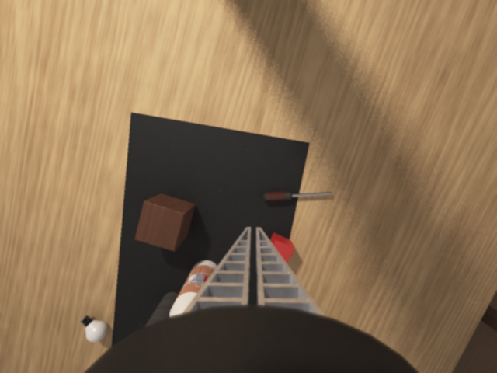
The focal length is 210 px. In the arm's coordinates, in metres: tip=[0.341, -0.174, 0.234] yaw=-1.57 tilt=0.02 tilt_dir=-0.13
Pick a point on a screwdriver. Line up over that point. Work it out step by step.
Screwdriver: at (289, 196)
Spot straight below the gripper: (253, 195)
Gap right in the picture ≈ 0.053 m
Gap up in the picture ≈ 0.002 m
Picture right, in the arm's axes = (cos(yaw), sin(yaw)) = (cos(-1.57), sin(-1.57)) = (0.001, -1.000)
Picture up, in the arm's axes = (-sin(yaw), cos(yaw)) = (1.000, 0.001)
Move = gap right * picture right + gap up * picture up = 0.053 * (0.001, -1.000) + 0.002 * (1.000, 0.001) = (0.002, -0.053) m
New position = tip + move = (0.341, -0.174) + (0.002, -0.053) = (0.343, -0.227) m
Length of the move = sqrt(0.002^2 + (-0.053)^2) = 0.053 m
Lined up already (within 0.02 m)? 0.053 >= 0.02, so no
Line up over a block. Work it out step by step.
Block: at (283, 246)
Spot straight below the gripper: (253, 195)
Gap right in the picture ≈ 0.043 m
Gap up in the picture ≈ -0.069 m
Picture right, in the arm's axes = (cos(yaw), sin(yaw)) = (cos(-1.57), sin(-1.57)) = (0.001, -1.000)
Picture up, in the arm's axes = (-sin(yaw), cos(yaw)) = (1.000, 0.001)
Move = gap right * picture right + gap up * picture up = 0.043 * (0.001, -1.000) + (-0.069) * (1.000, 0.001) = (-0.069, -0.043) m
New position = tip + move = (0.341, -0.174) + (-0.069, -0.043) = (0.272, -0.217) m
Length of the move = sqrt((-0.069)^2 + (-0.043)^2) = 0.081 m
Lined up already (within 0.02 m)? 0.081 >= 0.02, so no
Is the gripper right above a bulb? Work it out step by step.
Bulb: at (94, 329)
Spot straight below the gripper: (253, 195)
Gap right in the picture ≈ -0.255 m
Gap up in the picture ≈ -0.216 m
Picture right, in the arm's axes = (cos(yaw), sin(yaw)) = (cos(-1.57), sin(-1.57)) = (0.001, -1.000)
Picture up, in the arm's axes = (-sin(yaw), cos(yaw)) = (1.000, 0.001)
Move = gap right * picture right + gap up * picture up = -0.255 * (0.001, -1.000) + (-0.216) * (1.000, 0.001) = (-0.216, 0.255) m
New position = tip + move = (0.341, -0.174) + (-0.216, 0.255) = (0.125, 0.081) m
Length of the move = sqrt((-0.216)^2 + 0.255^2) = 0.334 m
Lined up (within 0.02 m)? 0.334 >= 0.02, so no
